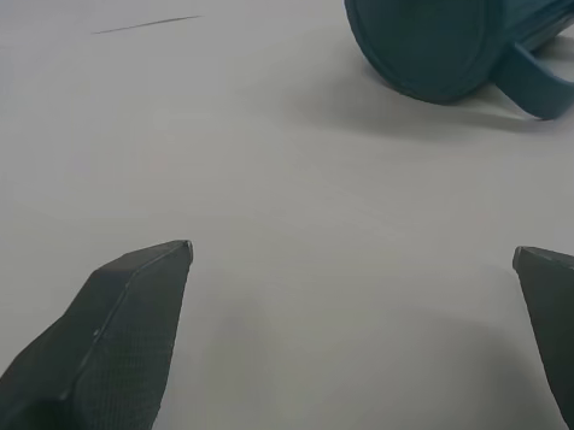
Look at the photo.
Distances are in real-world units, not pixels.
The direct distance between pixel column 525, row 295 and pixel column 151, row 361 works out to 2.8 inches.
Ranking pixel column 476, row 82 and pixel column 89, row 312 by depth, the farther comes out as pixel column 476, row 82.
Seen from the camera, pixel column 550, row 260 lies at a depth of 3.2 inches.
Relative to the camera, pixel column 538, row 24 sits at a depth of 5.7 inches.
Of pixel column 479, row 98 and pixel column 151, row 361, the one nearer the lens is pixel column 151, row 361.
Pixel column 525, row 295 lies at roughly 3.5 inches from the camera.
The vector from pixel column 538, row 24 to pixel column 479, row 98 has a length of 1.3 inches.
